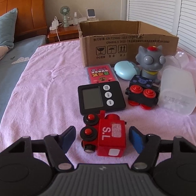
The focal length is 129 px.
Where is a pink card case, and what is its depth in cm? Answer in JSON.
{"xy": [101, 74], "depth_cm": 25.1}
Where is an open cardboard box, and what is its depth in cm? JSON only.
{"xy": [126, 39], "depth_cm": 25.1}
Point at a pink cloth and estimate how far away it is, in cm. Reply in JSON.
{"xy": [44, 86], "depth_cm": 24.4}
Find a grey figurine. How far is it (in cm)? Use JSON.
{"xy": [150, 62], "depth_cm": 20.7}
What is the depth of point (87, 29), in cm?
43.1
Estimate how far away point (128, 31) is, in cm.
46.7
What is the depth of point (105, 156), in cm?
13.2
